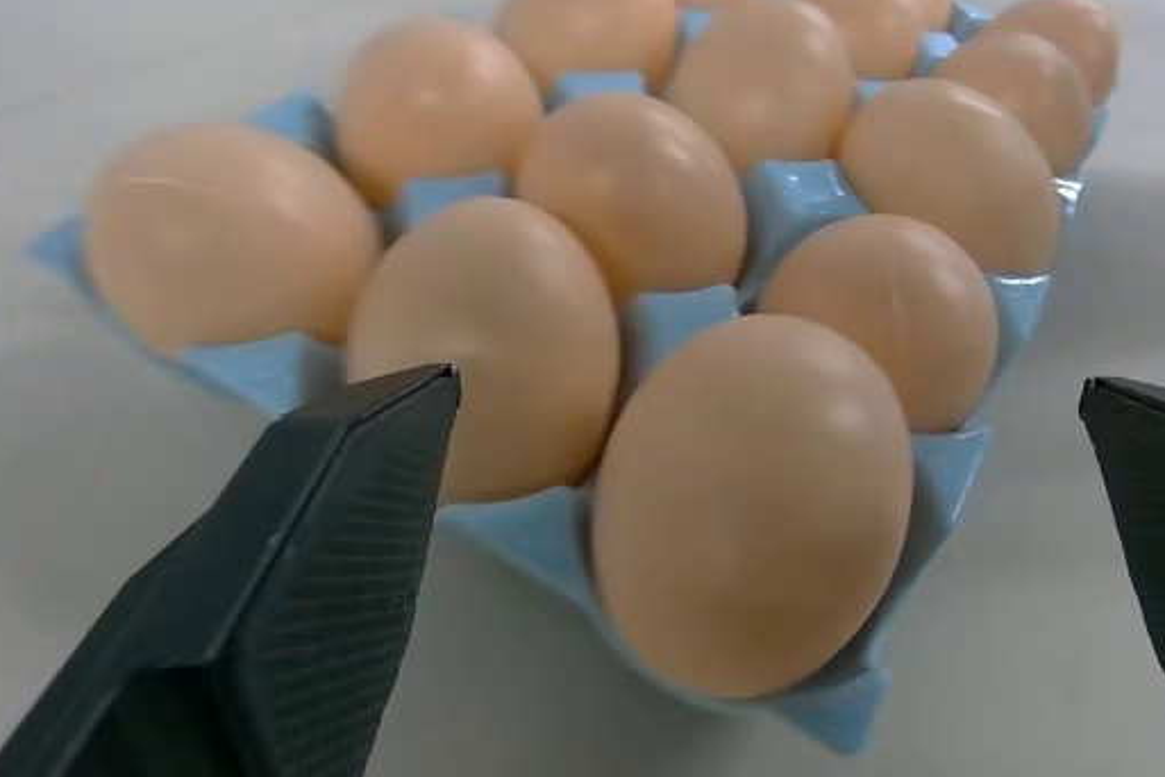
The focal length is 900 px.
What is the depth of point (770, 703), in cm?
10.4
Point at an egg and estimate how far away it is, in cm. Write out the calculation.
Location: (752, 489)
Endpoints: (702, 692), (801, 321)
Size in the image = sqrt((801 - 702)**2 + (692 - 321)**2) = 384 px
True size ~ 4.4 cm
Distance = focal length * true size / size in the image = 900 * 4.4 / 384 = 10.3 cm
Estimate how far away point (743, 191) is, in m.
0.166
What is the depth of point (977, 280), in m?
0.137
